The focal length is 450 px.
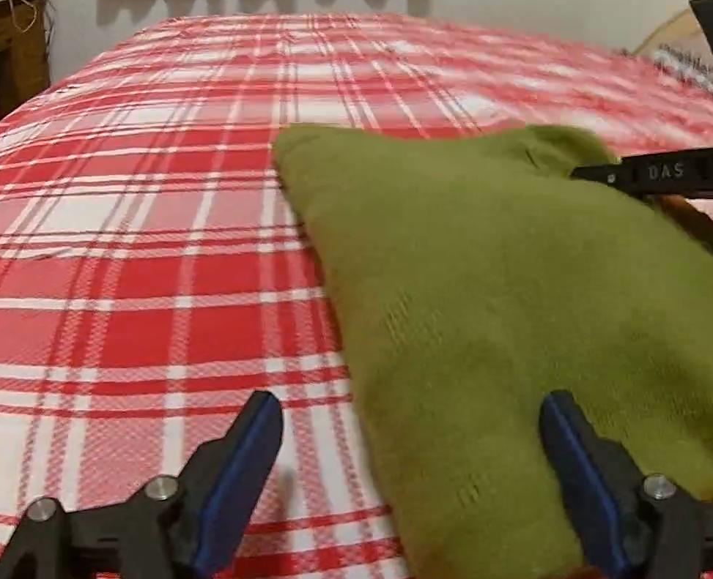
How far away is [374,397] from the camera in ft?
0.40

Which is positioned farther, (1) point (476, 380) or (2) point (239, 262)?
(2) point (239, 262)

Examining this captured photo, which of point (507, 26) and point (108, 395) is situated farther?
point (507, 26)

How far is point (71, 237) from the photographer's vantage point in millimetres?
220

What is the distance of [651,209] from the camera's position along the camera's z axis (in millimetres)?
172

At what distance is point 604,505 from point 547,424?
3.3 cm

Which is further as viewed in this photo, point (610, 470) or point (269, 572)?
point (269, 572)

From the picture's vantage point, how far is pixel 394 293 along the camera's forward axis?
0.13 metres

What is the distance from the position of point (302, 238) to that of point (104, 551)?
0.19 meters

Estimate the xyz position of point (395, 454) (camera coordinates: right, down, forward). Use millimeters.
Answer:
(9, 43, 111)

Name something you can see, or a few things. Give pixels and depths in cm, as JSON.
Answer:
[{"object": "red-and-white plaid bedspread", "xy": [91, 259], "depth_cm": 20.8}, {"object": "green knit sweater", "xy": [515, 323], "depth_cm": 12.4}]

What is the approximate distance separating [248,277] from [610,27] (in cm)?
243.9

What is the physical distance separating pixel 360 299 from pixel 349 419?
1.69 inches

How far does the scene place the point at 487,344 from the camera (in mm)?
117

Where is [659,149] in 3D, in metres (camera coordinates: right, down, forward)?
(0.343, -0.162, 0.410)

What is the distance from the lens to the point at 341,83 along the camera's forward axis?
0.47 m

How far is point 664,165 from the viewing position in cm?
16.7

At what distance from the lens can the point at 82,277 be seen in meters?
0.20
